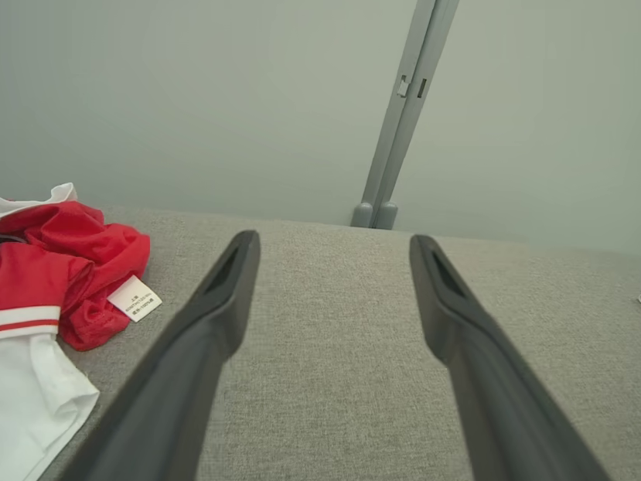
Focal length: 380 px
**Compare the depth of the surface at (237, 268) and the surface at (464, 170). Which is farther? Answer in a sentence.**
When the surface at (237, 268) and the surface at (464, 170) are compared by camera distance, the farther is the surface at (464, 170).

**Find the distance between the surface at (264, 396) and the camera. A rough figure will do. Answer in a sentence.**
From the lens, the surface at (264, 396) is about 9 inches away.

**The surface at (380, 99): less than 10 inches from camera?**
No

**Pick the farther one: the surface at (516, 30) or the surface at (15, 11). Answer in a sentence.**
Of the surface at (516, 30) and the surface at (15, 11), the one sitting further away is the surface at (516, 30).

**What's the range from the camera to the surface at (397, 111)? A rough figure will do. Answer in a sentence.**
The estimated depth of the surface at (397, 111) from the camera is 25 inches.

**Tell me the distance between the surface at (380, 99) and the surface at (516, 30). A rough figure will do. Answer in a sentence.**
The segment joining the surface at (380, 99) and the surface at (516, 30) has a length of 9 inches.

